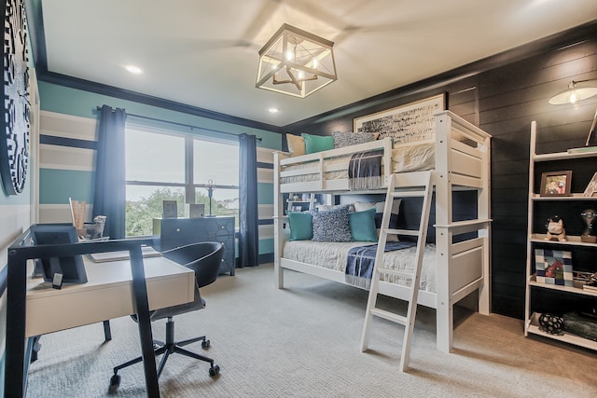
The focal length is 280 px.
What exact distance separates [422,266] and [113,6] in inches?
118

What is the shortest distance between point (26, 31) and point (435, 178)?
299cm

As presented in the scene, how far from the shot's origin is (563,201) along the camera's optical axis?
2.36 meters

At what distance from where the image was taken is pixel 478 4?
201 cm

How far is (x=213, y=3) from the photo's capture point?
2.01m

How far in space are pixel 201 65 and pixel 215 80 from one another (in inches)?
14.0

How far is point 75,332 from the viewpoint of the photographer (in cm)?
232

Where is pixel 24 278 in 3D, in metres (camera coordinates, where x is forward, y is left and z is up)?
(0.91, 0.88, -0.26)

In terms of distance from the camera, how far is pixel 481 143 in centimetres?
272

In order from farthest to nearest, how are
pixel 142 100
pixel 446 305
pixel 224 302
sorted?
pixel 142 100, pixel 224 302, pixel 446 305

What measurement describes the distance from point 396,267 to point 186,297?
5.59ft

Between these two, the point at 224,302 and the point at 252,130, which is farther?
the point at 252,130

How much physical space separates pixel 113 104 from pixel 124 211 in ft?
4.39

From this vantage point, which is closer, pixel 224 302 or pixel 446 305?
pixel 446 305

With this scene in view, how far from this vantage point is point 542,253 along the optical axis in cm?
231

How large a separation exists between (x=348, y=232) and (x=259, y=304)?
49.5 inches

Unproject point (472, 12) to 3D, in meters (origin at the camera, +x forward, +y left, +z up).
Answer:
(2.10, -1.30, 1.39)

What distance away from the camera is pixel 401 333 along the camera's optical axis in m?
2.31

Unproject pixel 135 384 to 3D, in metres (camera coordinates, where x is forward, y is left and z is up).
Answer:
(1.66, 0.96, -1.10)

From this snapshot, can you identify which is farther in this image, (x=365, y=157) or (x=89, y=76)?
(x=89, y=76)

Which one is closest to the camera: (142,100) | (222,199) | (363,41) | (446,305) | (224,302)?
(446,305)

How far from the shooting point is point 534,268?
8.08ft

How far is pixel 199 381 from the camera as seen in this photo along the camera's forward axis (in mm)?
1693
